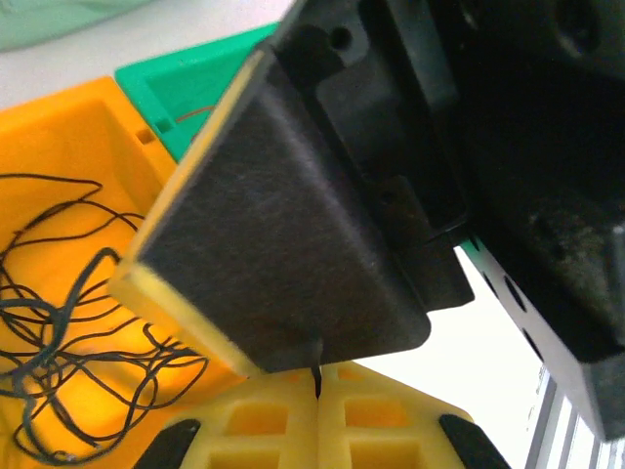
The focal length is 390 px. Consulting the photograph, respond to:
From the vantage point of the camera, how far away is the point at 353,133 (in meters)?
0.060

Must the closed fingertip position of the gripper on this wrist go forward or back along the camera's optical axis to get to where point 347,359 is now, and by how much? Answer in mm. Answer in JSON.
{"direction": "back", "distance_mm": 17}

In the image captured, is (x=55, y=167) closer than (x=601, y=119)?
No

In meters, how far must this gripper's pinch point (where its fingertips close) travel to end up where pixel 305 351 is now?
0.023

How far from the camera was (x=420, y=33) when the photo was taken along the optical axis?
0.051 metres

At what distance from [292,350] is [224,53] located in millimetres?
178

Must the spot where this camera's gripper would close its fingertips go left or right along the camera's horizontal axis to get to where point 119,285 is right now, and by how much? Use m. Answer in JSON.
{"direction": "left", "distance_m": 0.034}

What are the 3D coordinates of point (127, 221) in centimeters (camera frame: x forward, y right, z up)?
(22.4, -10.9, 0.7)

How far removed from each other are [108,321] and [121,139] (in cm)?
9.9

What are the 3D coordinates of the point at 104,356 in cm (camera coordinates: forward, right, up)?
(19.8, -10.9, -6.4)

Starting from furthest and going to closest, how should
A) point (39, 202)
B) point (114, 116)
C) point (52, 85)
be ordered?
1. point (52, 85)
2. point (39, 202)
3. point (114, 116)

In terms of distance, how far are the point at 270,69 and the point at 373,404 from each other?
5.9 centimetres

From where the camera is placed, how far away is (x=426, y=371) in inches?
10.96

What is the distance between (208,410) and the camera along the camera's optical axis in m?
0.066

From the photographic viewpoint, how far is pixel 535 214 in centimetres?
4.9

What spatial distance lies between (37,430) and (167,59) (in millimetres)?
188

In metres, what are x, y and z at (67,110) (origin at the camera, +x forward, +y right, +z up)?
(0.162, -0.105, 0.052)

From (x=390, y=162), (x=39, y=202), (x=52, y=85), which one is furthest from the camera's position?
(x=52, y=85)

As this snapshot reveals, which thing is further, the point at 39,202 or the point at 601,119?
the point at 39,202

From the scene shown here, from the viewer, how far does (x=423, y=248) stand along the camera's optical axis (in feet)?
0.233

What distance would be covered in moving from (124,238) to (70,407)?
0.299 ft

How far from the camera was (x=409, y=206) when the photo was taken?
0.215 feet

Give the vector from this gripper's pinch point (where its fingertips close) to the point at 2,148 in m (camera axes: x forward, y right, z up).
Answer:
(0.061, -0.128, 0.070)

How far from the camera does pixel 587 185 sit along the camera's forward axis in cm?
3.9

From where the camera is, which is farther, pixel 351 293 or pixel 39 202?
pixel 39 202

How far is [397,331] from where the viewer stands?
0.073 m
